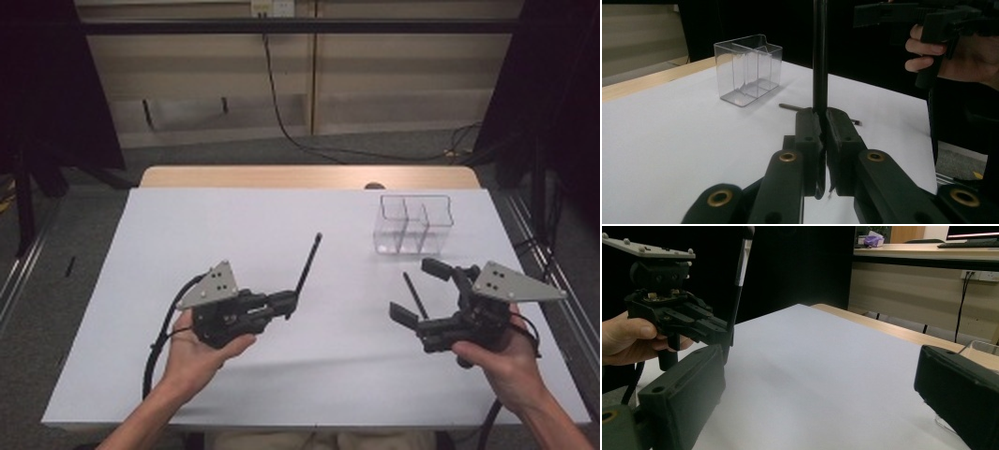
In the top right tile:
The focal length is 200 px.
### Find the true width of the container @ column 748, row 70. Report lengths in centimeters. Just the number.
12.8

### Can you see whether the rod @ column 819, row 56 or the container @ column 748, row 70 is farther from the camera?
container

